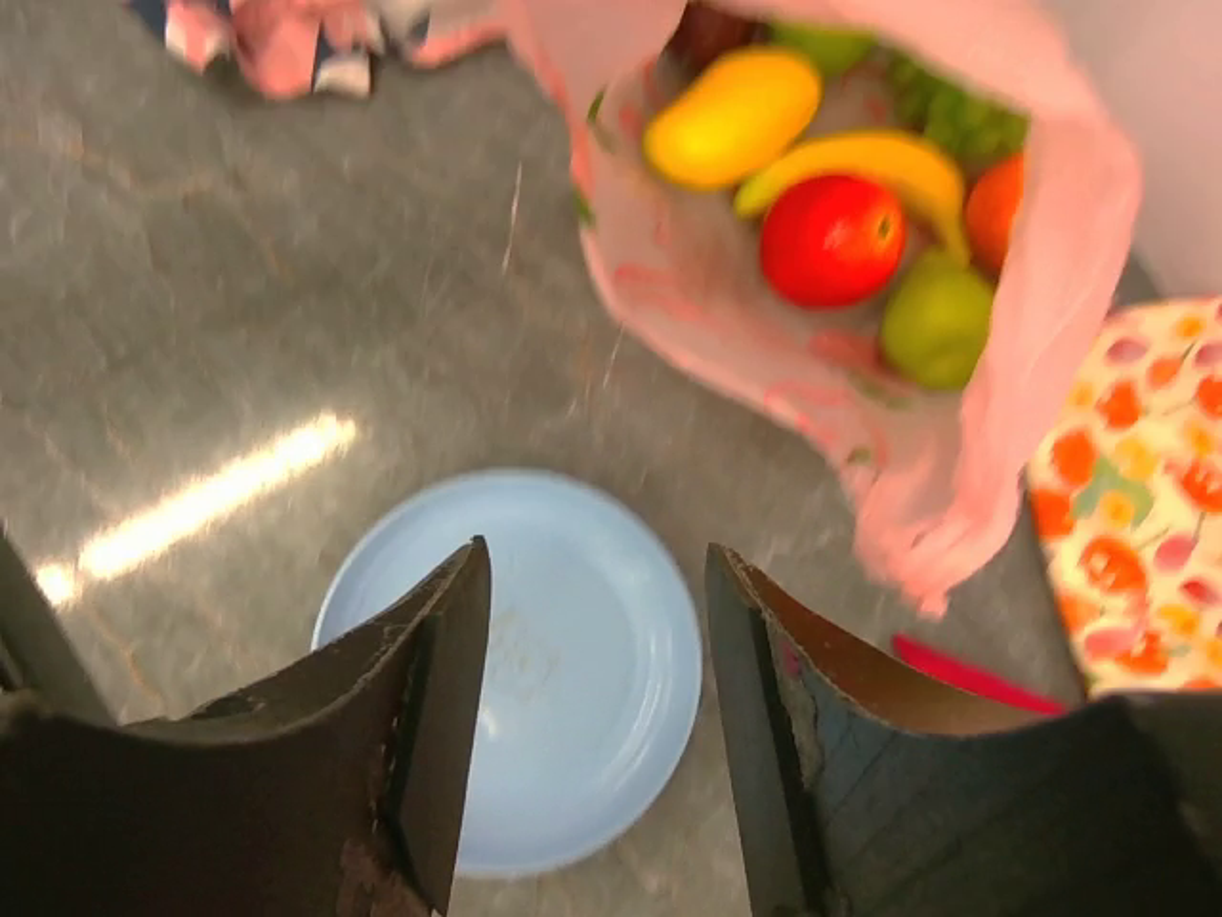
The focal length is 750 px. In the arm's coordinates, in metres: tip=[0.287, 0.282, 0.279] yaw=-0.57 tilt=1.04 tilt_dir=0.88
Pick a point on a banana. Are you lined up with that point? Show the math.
Banana: pixel (902, 161)
Going straight down, the gripper lands at: (504, 579)
Gap right in the image ~ 0.239 m
Gap up in the image ~ 0.253 m
Image right, in the arm's axes = (cos(yaw), sin(yaw)) = (cos(-0.57), sin(-0.57)) = (0.842, -0.540)
Image up, in the arm's axes = (-sin(yaw), cos(yaw)) = (0.540, 0.842)
Move = gap right * image right + gap up * image up = 0.239 * (0.842, -0.540) + 0.253 * (0.540, 0.842) = (0.338, 0.084) m
Target = tip + move = (0.287, 0.282) + (0.338, 0.084) = (0.625, 0.366) m
Distance to move = sqrt(0.338**2 + 0.084**2) = 0.348 m
Lined up (within 0.02 m)? 0.348 >= 0.02, so no
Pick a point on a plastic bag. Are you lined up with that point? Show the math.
Plastic bag: pixel (927, 463)
Going straight down, the gripper lands at: (504, 579)
Gap right in the image ~ 0.179 m
Gap up in the image ~ 0.048 m
Image right, in the arm's axes = (cos(yaw), sin(yaw)) = (cos(-0.57), sin(-0.57)) = (0.842, -0.540)
Image up, in the arm's axes = (-sin(yaw), cos(yaw)) = (0.540, 0.842)
Move = gap right * image right + gap up * image up = 0.179 * (0.842, -0.540) + 0.048 * (0.540, 0.842) = (0.177, -0.056) m
Target = tip + move = (0.287, 0.282) + (0.177, -0.056) = (0.464, 0.226) m
Distance to move = sqrt(0.177**2 + (-0.056)**2) = 0.186 m
Lined up (within 0.02 m)? 0.186 >= 0.02, so no
